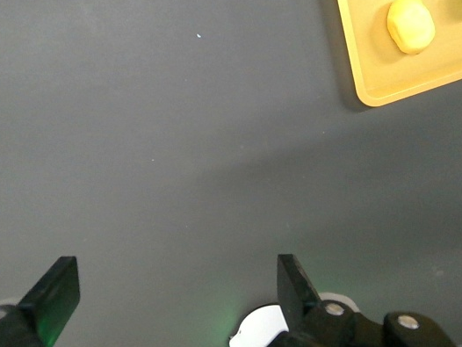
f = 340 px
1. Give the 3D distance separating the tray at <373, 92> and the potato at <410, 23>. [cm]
12.0
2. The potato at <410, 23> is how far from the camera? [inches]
19.9
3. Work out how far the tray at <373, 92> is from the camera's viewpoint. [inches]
22.9
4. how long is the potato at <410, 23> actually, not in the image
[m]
0.087
